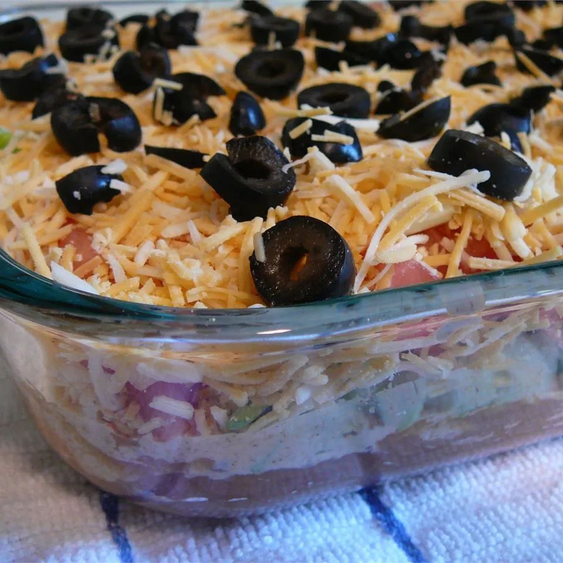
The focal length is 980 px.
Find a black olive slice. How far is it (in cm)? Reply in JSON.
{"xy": [302, 263], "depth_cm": 15.6}
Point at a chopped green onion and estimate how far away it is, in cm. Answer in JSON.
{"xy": [246, 416], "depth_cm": 14.9}
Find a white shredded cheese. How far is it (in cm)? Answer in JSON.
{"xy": [70, 279], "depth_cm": 15.5}
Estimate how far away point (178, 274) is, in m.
0.157
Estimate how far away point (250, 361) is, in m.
0.141
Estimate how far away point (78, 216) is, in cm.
17.4
